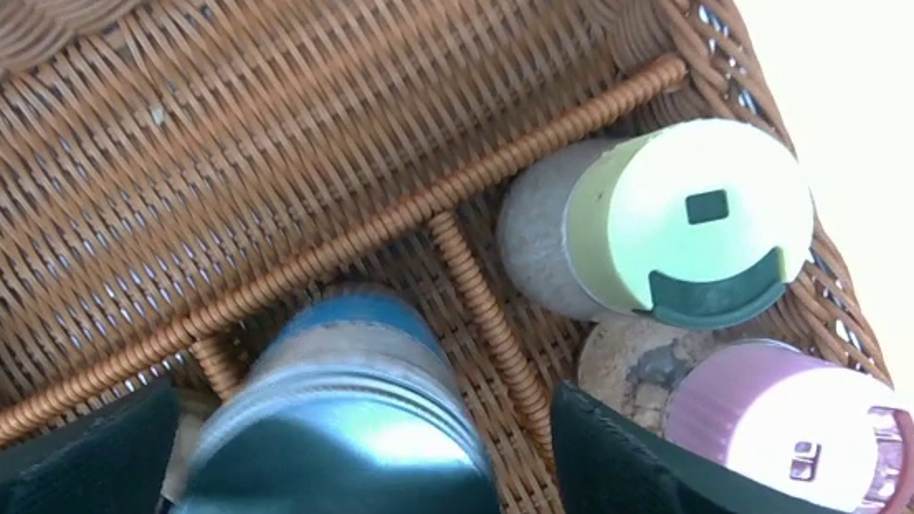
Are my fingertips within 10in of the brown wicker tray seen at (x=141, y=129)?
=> Yes
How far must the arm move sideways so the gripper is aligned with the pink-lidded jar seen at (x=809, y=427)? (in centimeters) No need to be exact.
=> Best guess: 11cm to the right.
